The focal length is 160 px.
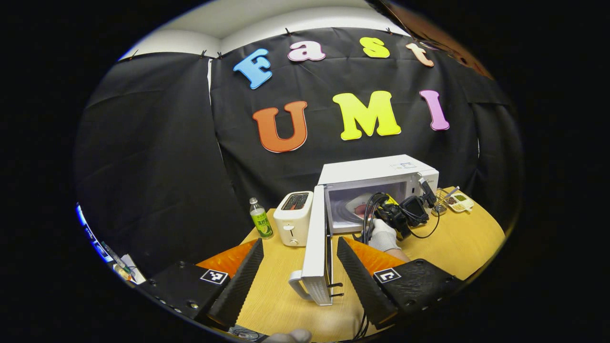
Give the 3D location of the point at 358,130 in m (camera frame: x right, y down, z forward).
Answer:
(0.285, -0.260, 0.736)

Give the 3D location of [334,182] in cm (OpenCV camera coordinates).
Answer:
(9.0, 3.0, 44.0)

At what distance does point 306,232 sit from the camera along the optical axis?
1.543 feet

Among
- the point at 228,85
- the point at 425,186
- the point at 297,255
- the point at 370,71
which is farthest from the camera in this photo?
the point at 228,85

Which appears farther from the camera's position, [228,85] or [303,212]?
[228,85]

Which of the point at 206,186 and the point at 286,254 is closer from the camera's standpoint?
the point at 286,254

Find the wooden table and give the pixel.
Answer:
[457, 243]

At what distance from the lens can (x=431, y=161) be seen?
0.675 metres

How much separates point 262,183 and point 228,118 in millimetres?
483

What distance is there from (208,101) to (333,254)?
1.052 meters

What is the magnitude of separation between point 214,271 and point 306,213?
1.326ft

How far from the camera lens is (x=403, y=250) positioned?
345mm

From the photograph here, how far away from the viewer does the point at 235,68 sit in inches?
26.28

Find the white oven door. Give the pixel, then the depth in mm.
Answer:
[318, 252], 186 mm

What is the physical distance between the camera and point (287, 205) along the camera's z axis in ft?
1.720

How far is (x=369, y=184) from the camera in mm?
424

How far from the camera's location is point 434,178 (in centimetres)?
34.4

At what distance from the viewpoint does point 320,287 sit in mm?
155

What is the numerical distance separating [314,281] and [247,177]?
2.604ft
